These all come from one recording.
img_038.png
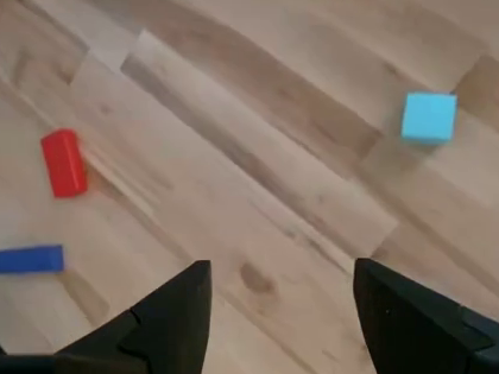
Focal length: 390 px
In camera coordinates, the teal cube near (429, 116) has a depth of 25.0 centimetres.
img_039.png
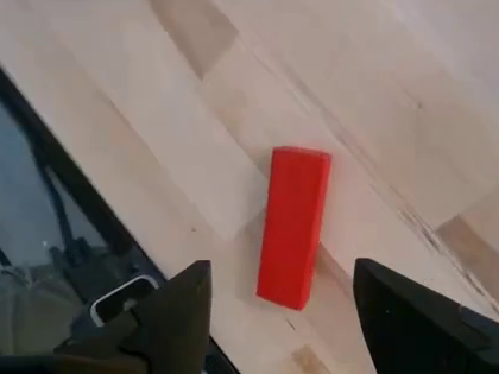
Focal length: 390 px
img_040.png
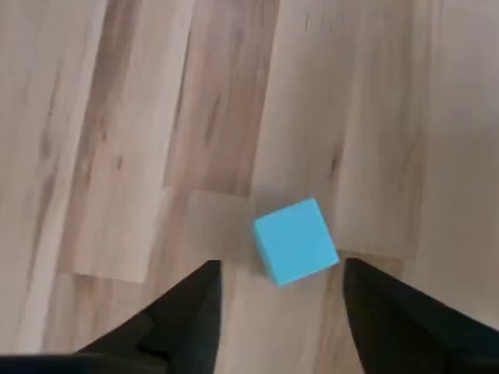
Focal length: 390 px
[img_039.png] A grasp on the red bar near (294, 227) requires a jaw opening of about 2.6 centimetres.
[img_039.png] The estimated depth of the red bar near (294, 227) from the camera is 17.8 centimetres.
